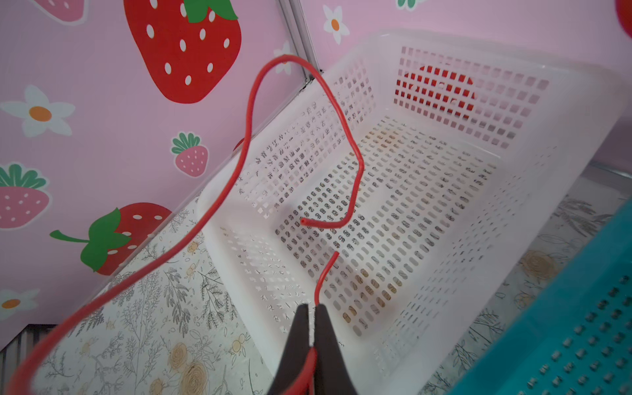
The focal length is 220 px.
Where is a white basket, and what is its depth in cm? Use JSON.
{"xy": [481, 124], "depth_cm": 28.1}
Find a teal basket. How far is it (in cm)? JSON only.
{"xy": [563, 351], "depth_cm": 18.6}
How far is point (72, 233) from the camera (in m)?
0.378
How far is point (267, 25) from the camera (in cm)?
43.2
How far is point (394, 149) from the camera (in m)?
0.330
